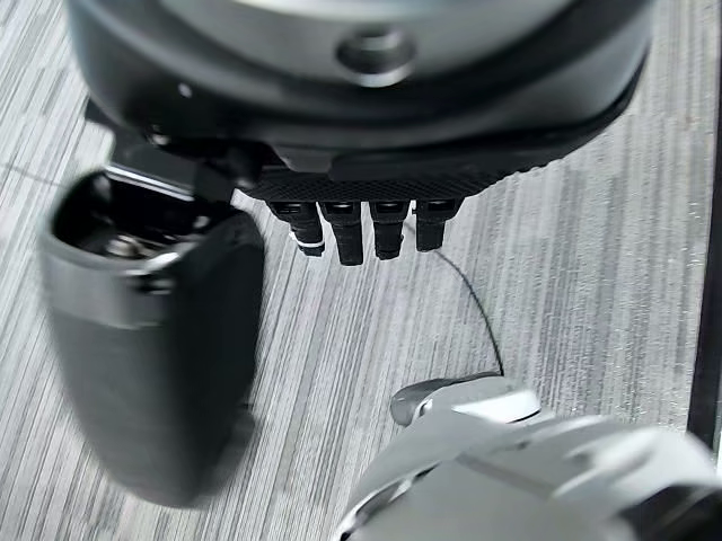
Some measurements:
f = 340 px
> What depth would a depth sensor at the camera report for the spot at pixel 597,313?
0.52 m.
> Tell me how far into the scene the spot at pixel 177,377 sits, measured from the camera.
0.09 m.
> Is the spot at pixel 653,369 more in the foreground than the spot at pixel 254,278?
No.
